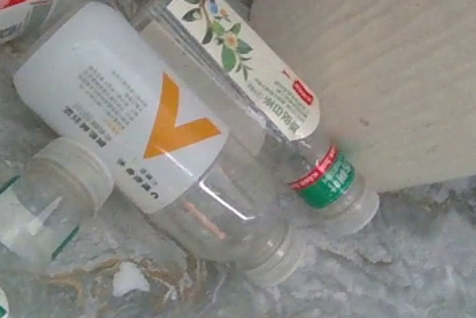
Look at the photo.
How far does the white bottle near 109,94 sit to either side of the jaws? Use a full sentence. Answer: To line the gripper up with the white bottle near 109,94, it needs to move 6.4 centimetres left.
